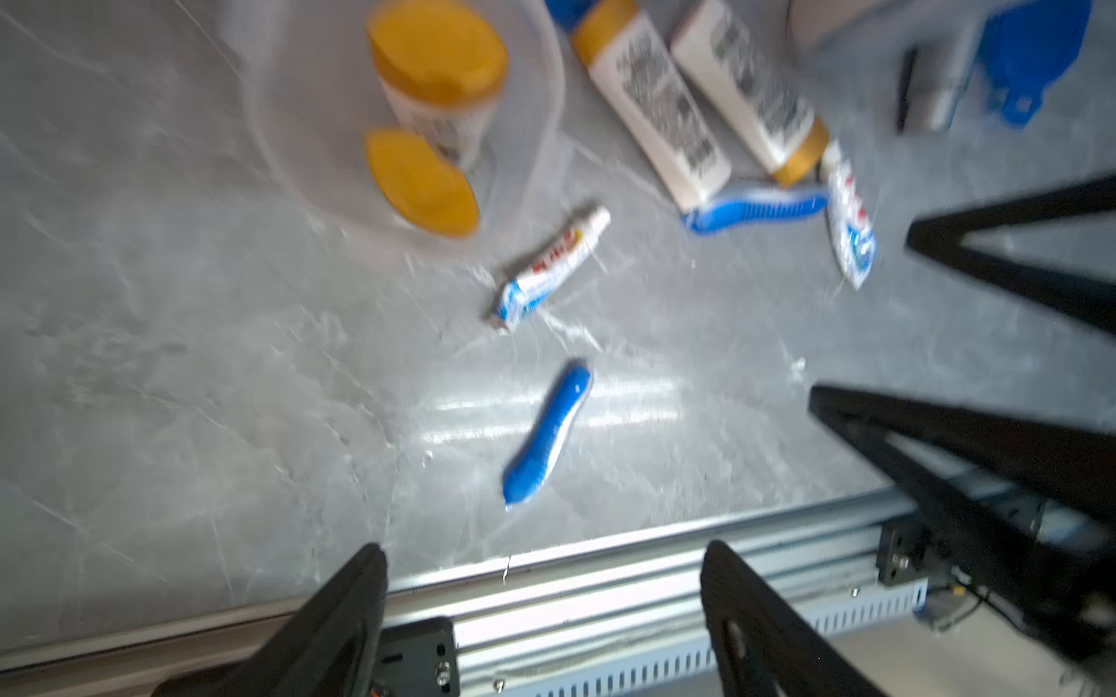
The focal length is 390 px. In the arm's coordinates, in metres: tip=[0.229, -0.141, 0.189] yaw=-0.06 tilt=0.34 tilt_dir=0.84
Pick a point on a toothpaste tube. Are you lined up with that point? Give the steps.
Toothpaste tube: pixel (548, 272)
Going straight down, the gripper lands at: (489, 367)
Offset right in the picture ≈ 0.036 m
Offset up in the picture ≈ 0.060 m
Picture right, in the arm's axes = (cos(yaw), sin(yaw)) = (cos(-0.06), sin(-0.06)) = (0.998, -0.060)
Picture up, in the arm's axes = (-sin(yaw), cos(yaw)) = (0.060, 0.998)
Move = offset right * picture right + offset up * picture up = 0.036 * (0.998, -0.060) + 0.060 * (0.060, 0.998) = (0.040, 0.058) m
Target = tip + move = (0.229, -0.141) + (0.040, 0.058) = (0.269, -0.083) m
Length of the move = sqrt(0.040^2 + 0.058^2) = 0.070 m
Lined up (within 0.02 m)? 0.070 >= 0.02, so no
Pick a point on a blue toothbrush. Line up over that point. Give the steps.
Blue toothbrush: pixel (529, 473)
Going straight down, the gripper lands at: (489, 367)
Offset right in the picture ≈ 0.024 m
Offset up in the picture ≈ -0.069 m
Picture right, in the arm's axes = (cos(yaw), sin(yaw)) = (cos(-0.06), sin(-0.06)) = (0.998, -0.060)
Picture up, in the arm's axes = (-sin(yaw), cos(yaw)) = (0.060, 0.998)
Move = offset right * picture right + offset up * picture up = 0.024 * (0.998, -0.060) + (-0.069) * (0.060, 0.998) = (0.020, -0.070) m
Target = tip + move = (0.229, -0.141) + (0.020, -0.070) = (0.249, -0.211) m
Length of the move = sqrt(0.020^2 + (-0.070)^2) = 0.073 m
Lined up to begin with (within 0.02 m)? 0.073 >= 0.02, so no
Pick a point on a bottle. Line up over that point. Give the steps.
Bottle: pixel (757, 100)
Going straight down, the gripper lands at: (489, 367)
Offset right in the picture ≈ 0.165 m
Offset up in the picture ≈ 0.156 m
Picture right, in the arm's axes = (cos(yaw), sin(yaw)) = (cos(-0.06), sin(-0.06)) = (0.998, -0.060)
Picture up, in the arm's axes = (-sin(yaw), cos(yaw)) = (0.060, 0.998)
Move = offset right * picture right + offset up * picture up = 0.165 * (0.998, -0.060) + 0.156 * (0.060, 0.998) = (0.174, 0.146) m
Target = tip + move = (0.229, -0.141) + (0.174, 0.146) = (0.403, 0.005) m
Length of the move = sqrt(0.174^2 + 0.146^2) = 0.227 m
Lined up to begin with (within 0.02 m)? 0.227 >= 0.02, so no
